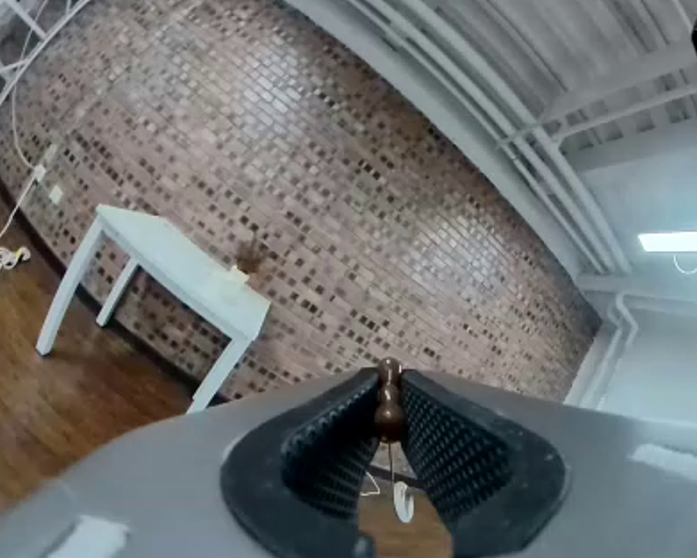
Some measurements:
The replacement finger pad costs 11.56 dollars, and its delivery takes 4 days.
Estimate the extra distance from the camera to point x=614, y=280 compared with the point at x=387, y=403. Measure in m. No need to be exact. Digits only. 1.7
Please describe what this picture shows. The picture shows a tilted view of a room with a patterned brick wall, a wooden floor and a white table, with a dark gripper holding a glossy brown object in the foreground.
Does point x=337, y=166 appear closer to the camera than point x=489, y=271 in this picture? Reply YES or NO. YES
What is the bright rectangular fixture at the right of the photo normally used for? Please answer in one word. Illumination
How far is point x=532, y=330 from where the picture was taken in m? No need to be exact. Digits only. 2.1
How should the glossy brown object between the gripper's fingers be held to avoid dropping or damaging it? Firmly, but without excessive force.
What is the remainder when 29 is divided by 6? The remainder is 5.
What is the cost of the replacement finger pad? The replacement finger pad costs 11.56 dollars.
